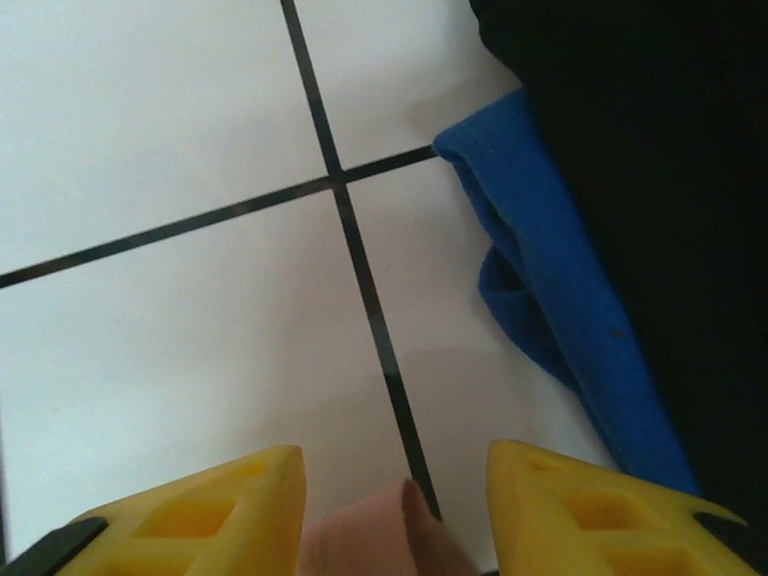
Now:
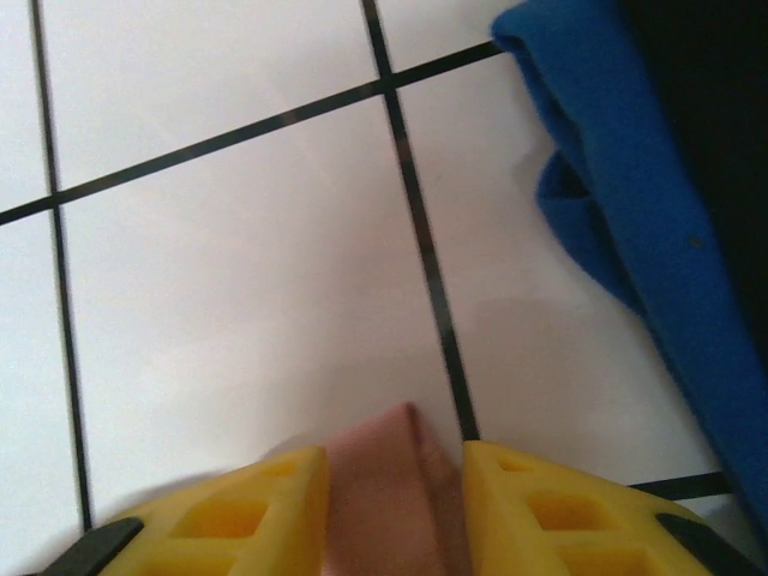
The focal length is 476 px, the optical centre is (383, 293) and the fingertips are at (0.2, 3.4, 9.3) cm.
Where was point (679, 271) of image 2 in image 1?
[607, 358]
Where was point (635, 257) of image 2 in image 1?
[569, 345]
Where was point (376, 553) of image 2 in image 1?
out of view
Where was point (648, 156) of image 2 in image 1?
[573, 260]
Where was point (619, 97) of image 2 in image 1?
[547, 211]
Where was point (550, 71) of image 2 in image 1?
[488, 186]
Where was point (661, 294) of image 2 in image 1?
[594, 377]
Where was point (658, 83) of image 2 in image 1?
[577, 202]
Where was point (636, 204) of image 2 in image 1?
[566, 300]
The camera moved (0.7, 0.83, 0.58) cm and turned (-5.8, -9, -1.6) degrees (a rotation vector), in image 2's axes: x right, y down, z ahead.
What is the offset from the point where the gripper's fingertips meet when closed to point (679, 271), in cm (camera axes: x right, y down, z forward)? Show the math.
In image 1: (607, 358)
Lens distortion: small
With the camera's turn undone = (607, 358) rotated by (5.8, 9, 1.6) degrees = (702, 321)
Disparity in y = 321 - 271 = 50 px
Pixels from centre = 321 - 293 = 28 px
Depth = (focal length * move down - pixels from centre * move ahead) / disparity = (476 * 0.83 - 28 * 0.58) / 50 = (395.08 - 16.24) / 50 = 378.84 / 50 = 7.6 cm
Right of the camera = (x - centre x) * depth / focal length = (679 - 383) * 7.6 / 476 = 4.7 cm
Down from the camera = (y - centre y) * depth / focal length = (271 - 293) * 7.6 / 476 = -0.4 cm
Offset = (right, down, depth) - fingertips = (4.7, -0.4, 7.6) - (0.2, 3.4, 9.3) = (4.5, -3.8, -1.7) cm
Is that point where the fingertips would close? no
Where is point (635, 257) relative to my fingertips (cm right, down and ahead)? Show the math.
In image 1: (569, 345)
Lens distortion: small
With the camera's turn undone = (569, 345) rotated by (5.8, 9, 1.6) degrees = (659, 305)
Disparity in y = 305 - 257 = 48 px
Pixels from centre = 305 - 293 = 12 px
Depth = (focal length * move down - pixels from centre * move ahead) / disparity = (476 * 0.83 - 12 * 0.58) / 48 = (395.08 - 6.96) / 48 = 388.12 / 48 = 8.1 cm
Right of the camera = (x - centre x) * depth / focal length = (635 - 383) * 8.1 / 476 = 4.3 cm
Down from the camera = (y - centre y) * depth / focal length = (257 - 293) * 8.1 / 476 = -0.6 cm
Offset = (right, down, depth) - fingertips = (4.3, -0.6, 8.1) - (0.2, 3.4, 9.3) = (4.1, -4.0, -1.2) cm
Is that point where the fingertips would close? no
